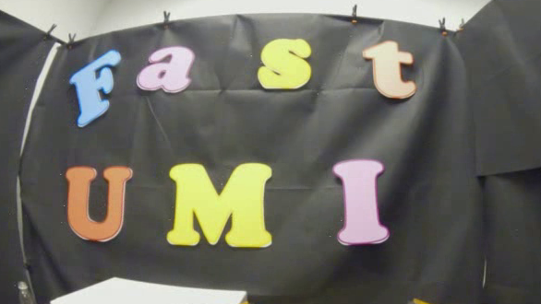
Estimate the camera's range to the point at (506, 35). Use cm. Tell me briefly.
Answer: Relative to the camera, the point at (506, 35) sits at a depth of 70.6 centimetres.
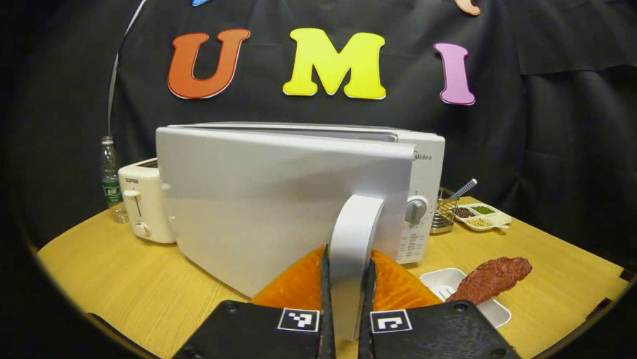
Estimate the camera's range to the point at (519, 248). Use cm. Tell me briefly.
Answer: Relative to the camera, the point at (519, 248) sits at a depth of 31.4 centimetres.
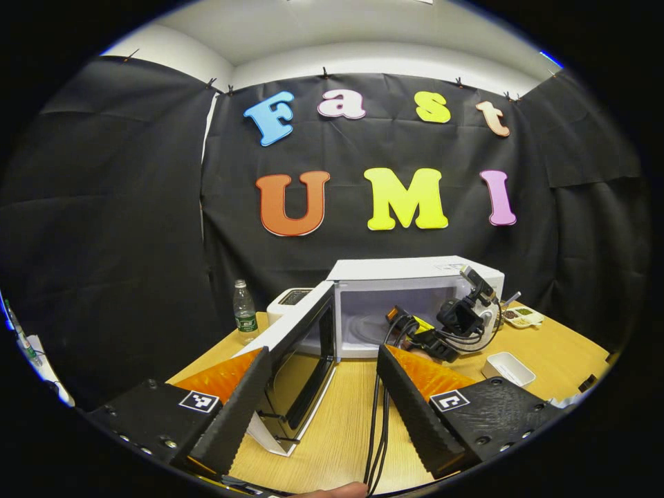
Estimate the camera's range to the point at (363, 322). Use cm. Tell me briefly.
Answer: Relative to the camera, the point at (363, 322) sits at a depth of 62.0 centimetres.
